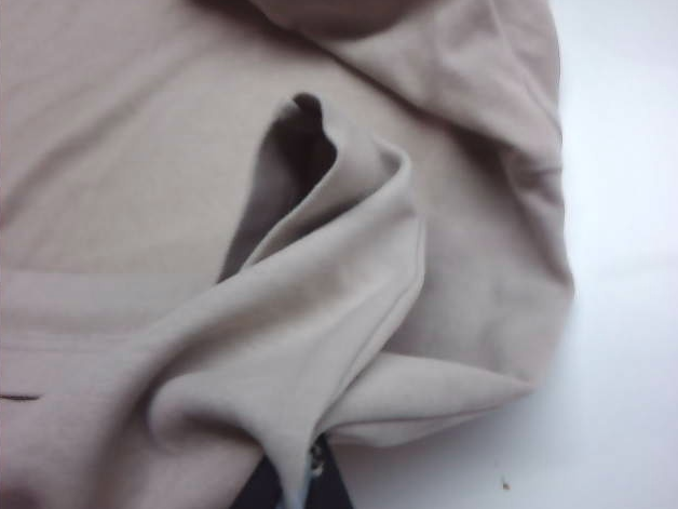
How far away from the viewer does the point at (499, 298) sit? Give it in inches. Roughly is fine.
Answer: Around 7 inches
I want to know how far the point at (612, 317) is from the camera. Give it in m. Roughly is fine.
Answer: Around 0.16 metres
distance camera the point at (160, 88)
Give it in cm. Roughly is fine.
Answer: Around 26 centimetres
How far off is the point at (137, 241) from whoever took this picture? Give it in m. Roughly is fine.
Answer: Around 0.23 metres
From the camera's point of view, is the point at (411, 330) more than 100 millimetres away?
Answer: Yep
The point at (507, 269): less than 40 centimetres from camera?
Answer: Yep
